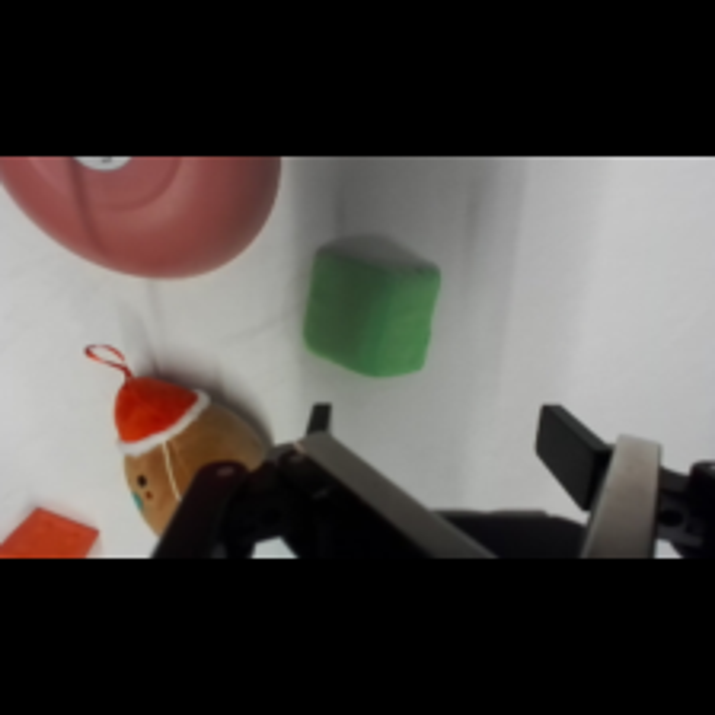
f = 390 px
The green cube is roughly 9.0 cm across.
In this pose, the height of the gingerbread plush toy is 7.8 cm.
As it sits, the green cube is 4.4 cm tall.
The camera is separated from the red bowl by 21.9 cm.
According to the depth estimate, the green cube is 26.3 cm from the camera.
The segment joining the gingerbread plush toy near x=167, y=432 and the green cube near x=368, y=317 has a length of 15.4 cm.
